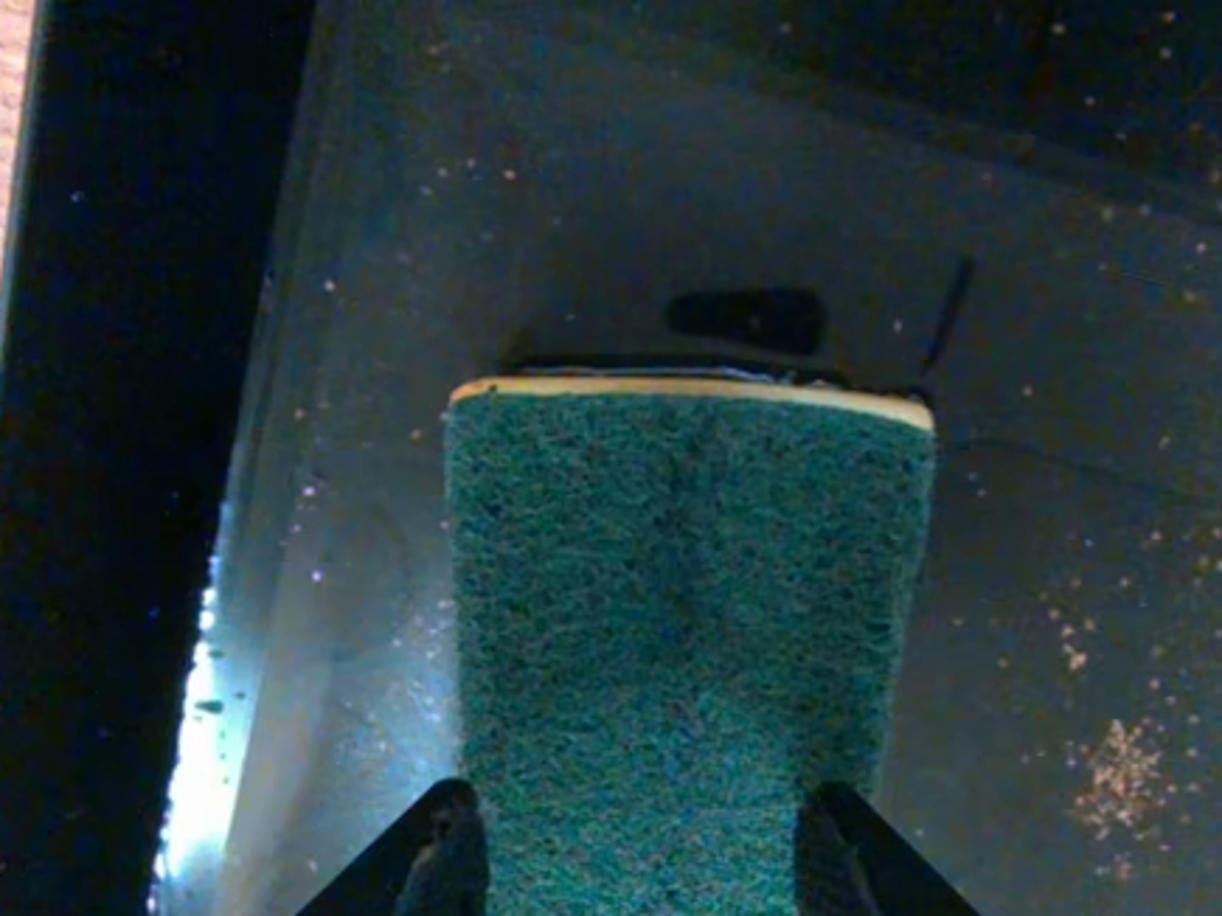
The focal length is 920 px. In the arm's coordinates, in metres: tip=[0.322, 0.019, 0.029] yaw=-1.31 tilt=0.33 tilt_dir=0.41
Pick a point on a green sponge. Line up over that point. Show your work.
Green sponge: at (686, 647)
Going straight down, the gripper lands at: (633, 803)
Error right in the image ≈ 0.006 m
Error up in the image ≈ 0.018 m
Image right, in the arm's axes = (cos(yaw), sin(yaw)) = (cos(-1.31), sin(-1.31)) = (0.258, -0.966)
Image up, in the arm's axes = (-sin(yaw), cos(yaw)) = (0.966, 0.258)
Move = error right * image right + error up * image up = 0.006 * (0.258, -0.966) + 0.018 * (0.966, 0.258) = (0.019, -0.001) m
Target = tip + move = (0.322, 0.019) + (0.019, -0.001) = (0.341, 0.018) m
Distance to move = sqrt(0.019^2 + (-0.001)^2) = 0.019 m
Already lined up (within 0.02 m)? 0.019 < 0.02, so yes
